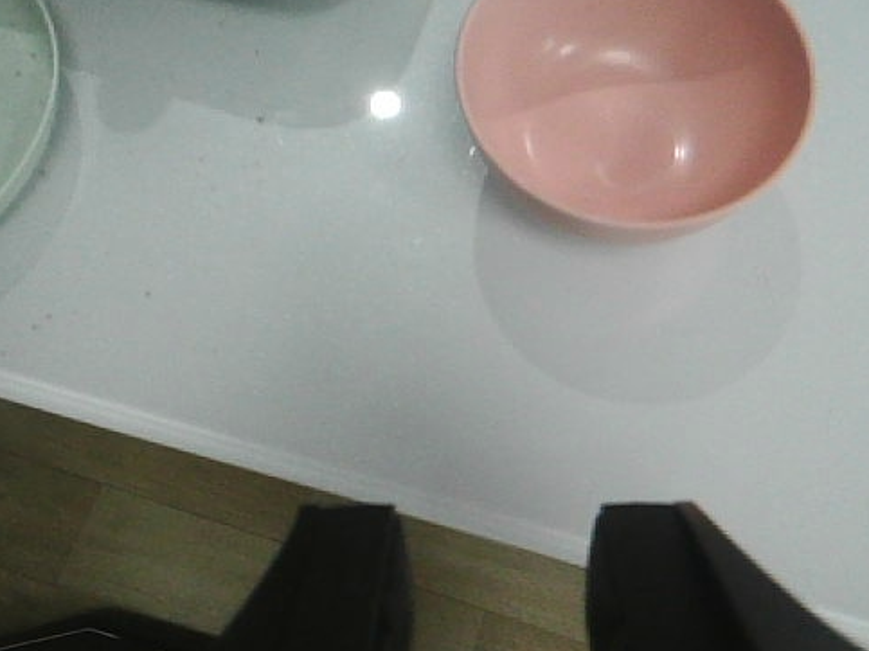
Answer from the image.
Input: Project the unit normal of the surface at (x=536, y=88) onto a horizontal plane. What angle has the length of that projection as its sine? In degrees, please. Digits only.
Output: 61
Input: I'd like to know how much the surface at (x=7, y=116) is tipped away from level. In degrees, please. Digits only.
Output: 2
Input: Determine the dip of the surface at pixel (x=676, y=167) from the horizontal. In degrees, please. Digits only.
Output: 12
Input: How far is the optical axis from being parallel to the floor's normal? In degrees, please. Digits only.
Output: 21
